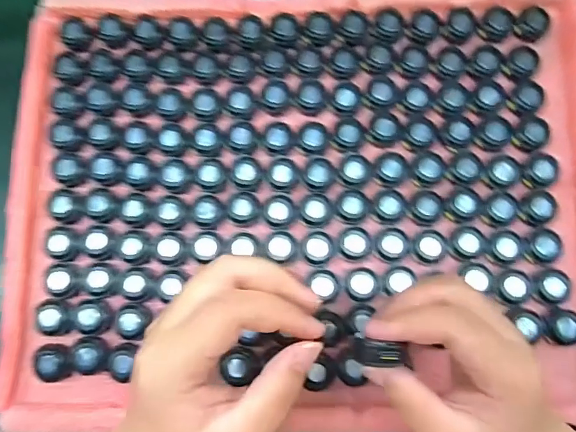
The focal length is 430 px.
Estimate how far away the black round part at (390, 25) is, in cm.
37.6
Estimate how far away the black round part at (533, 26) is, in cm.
37.8
